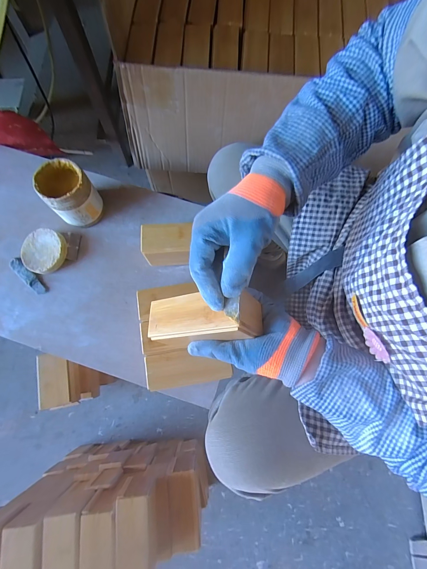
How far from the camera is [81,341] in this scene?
474 mm

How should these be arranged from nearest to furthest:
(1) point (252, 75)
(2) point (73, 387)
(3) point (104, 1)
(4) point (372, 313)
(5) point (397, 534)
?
(4) point (372, 313) → (3) point (104, 1) → (1) point (252, 75) → (2) point (73, 387) → (5) point (397, 534)

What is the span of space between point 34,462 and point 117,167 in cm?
98.7

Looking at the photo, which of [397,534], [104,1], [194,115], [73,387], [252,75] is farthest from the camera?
[397,534]

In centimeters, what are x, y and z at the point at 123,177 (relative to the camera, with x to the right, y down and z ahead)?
(-34.2, -40.7, 102.0)

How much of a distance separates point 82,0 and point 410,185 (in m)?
1.203

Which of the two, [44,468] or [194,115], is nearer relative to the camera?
[194,115]

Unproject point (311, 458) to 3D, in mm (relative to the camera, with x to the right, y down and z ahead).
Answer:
(131, 233, 358)

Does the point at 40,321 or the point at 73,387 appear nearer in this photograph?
the point at 40,321

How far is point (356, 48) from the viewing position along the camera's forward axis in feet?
0.933

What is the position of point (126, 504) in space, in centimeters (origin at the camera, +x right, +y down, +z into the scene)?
(-13.5, 34.2, 41.6)

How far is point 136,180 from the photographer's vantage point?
3.427 feet

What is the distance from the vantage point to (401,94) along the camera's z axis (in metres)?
0.264

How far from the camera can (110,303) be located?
1.604ft

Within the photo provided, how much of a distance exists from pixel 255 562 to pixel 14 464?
71.7 centimetres

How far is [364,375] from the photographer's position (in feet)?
0.939

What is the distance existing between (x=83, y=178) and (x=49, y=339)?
287mm

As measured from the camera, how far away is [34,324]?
481mm

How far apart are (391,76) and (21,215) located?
2.038 feet

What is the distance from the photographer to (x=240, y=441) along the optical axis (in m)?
0.353

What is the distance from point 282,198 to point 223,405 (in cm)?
30.5

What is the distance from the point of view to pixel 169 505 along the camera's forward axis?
0.467 metres
